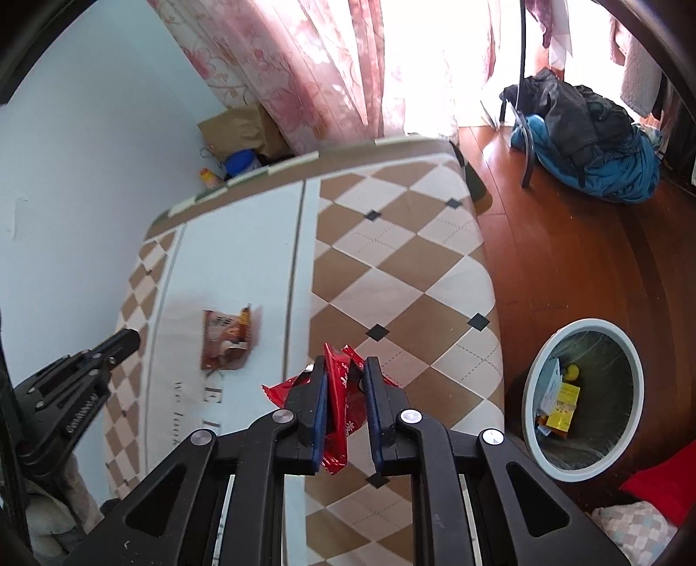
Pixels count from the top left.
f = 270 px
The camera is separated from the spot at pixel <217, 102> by 79.1 centimeters.
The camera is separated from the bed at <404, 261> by 23.4 centimeters.
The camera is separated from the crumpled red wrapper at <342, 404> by 9.8 centimeters.
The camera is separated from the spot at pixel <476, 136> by 83.7 centimeters.
